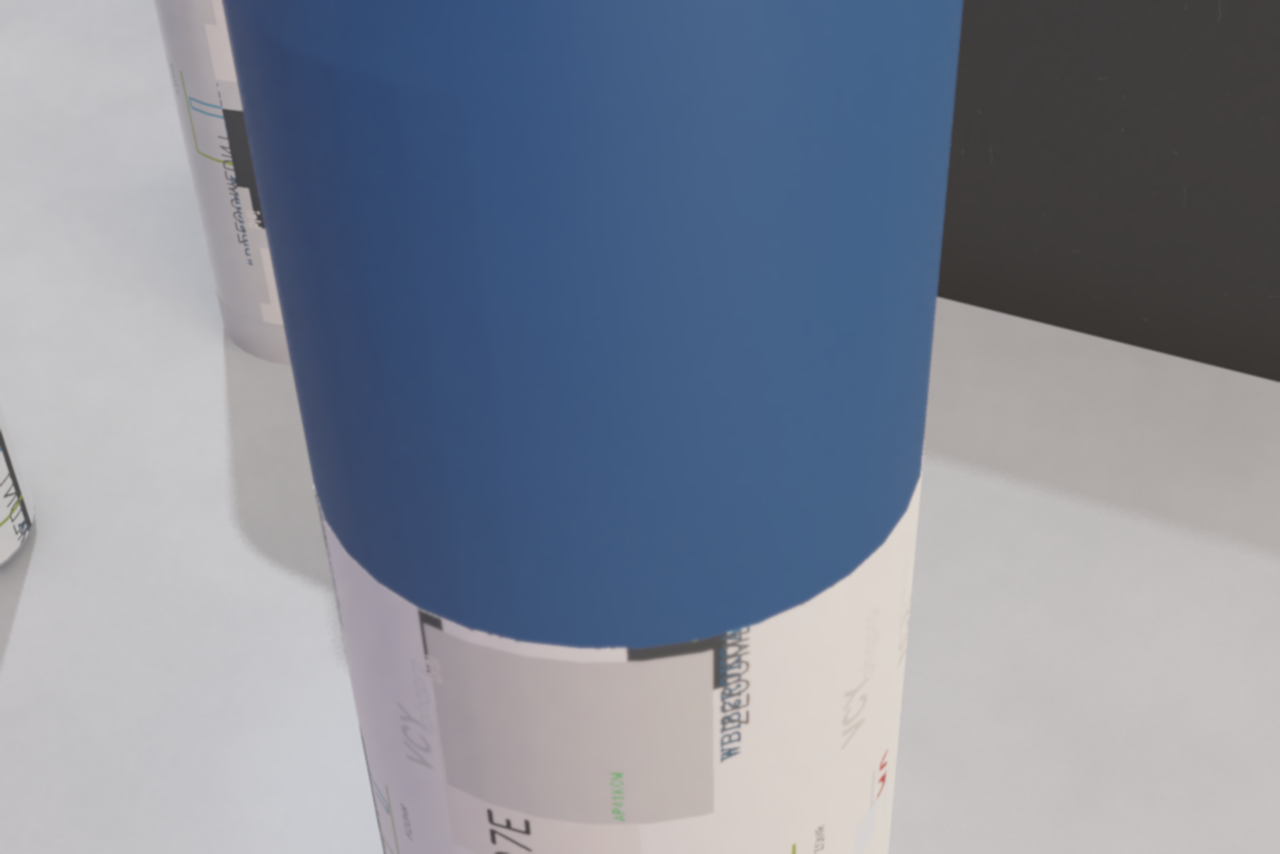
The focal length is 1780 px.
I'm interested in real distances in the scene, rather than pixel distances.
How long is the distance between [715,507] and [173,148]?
47.9 centimetres

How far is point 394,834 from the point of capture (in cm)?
27.7

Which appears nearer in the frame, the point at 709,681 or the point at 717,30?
the point at 717,30

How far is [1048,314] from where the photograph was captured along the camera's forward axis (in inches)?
21.19

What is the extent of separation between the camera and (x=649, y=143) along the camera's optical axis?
0.588 feet

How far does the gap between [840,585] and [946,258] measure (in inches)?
12.88

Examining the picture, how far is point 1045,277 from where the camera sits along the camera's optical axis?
0.531 m

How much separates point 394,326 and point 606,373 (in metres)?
0.025

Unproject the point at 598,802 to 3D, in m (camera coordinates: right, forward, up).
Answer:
(-0.006, 0.242, -0.051)

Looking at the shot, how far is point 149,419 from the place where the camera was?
51.7 centimetres

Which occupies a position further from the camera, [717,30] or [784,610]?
[784,610]

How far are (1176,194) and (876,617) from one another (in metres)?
0.291

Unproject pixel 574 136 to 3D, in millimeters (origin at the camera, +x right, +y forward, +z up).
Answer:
(-7, 178, 29)

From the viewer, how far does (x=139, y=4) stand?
2.422 ft

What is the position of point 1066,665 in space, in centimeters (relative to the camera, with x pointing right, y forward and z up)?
(10.3, 43.0, -5.8)

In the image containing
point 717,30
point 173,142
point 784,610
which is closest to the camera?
point 717,30

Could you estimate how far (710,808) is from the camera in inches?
9.65

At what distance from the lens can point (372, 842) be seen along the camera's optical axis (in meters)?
0.394

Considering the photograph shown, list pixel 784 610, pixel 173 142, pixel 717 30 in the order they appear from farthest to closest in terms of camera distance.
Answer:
pixel 173 142 > pixel 784 610 > pixel 717 30

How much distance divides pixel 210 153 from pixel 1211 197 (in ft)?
0.913

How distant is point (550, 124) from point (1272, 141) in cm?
34.8

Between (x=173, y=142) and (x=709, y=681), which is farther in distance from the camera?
(x=173, y=142)

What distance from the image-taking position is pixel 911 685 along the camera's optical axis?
1.399ft
